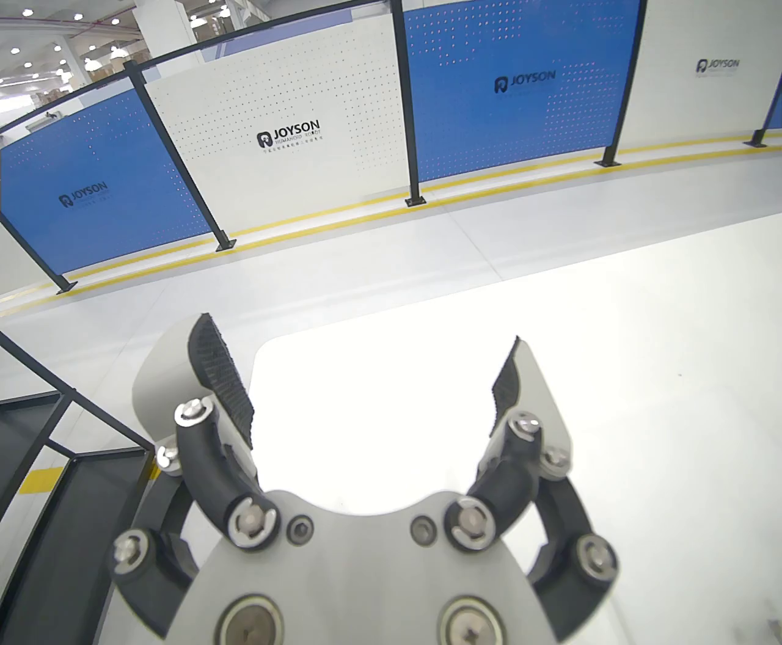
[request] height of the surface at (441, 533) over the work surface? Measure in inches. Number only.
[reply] 8.1
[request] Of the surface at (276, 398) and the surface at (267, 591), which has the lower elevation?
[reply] surface at (276, 398)
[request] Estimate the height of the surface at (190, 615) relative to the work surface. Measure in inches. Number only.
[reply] 8.5
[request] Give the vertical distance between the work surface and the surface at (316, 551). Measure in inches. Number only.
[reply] 8.3
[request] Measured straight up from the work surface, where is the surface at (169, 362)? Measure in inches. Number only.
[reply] 8.6
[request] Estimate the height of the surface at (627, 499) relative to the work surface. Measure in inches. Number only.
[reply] 0.0
